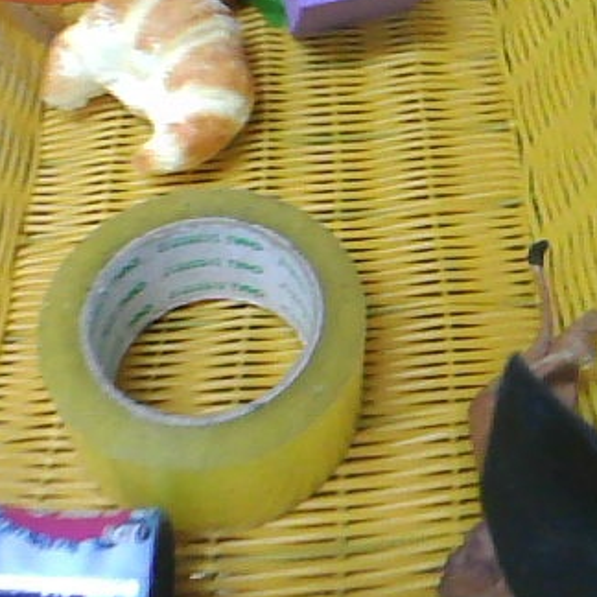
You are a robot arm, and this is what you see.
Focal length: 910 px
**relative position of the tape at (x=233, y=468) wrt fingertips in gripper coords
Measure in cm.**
right 1.1 / down 9.4 / forward 12.9

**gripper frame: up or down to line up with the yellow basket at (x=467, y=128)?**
down

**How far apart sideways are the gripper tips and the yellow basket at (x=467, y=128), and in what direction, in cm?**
right 11.9

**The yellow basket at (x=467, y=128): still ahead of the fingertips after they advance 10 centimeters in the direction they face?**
Yep

